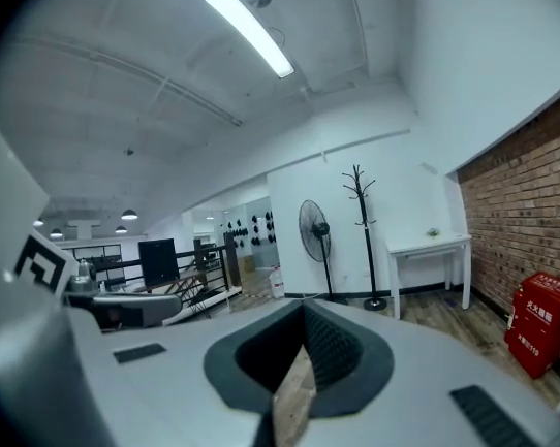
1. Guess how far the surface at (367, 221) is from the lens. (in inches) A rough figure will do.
63
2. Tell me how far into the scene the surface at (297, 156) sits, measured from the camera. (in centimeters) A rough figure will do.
225
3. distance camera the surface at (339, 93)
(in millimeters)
1831
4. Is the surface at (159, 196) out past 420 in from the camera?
No.
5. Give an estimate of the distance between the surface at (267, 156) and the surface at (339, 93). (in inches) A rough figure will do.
61
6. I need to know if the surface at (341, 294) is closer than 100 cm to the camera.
No.
